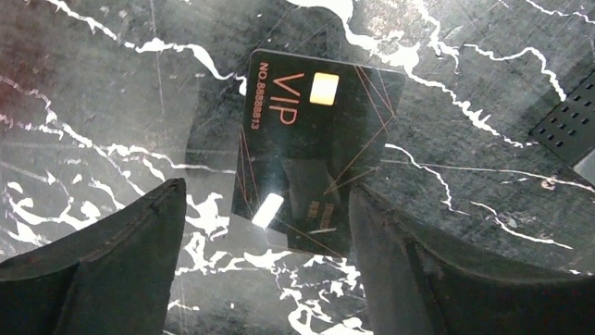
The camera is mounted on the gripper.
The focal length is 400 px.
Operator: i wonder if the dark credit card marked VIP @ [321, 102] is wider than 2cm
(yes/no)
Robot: Yes.
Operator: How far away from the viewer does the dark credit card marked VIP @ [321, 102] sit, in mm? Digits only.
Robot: 142
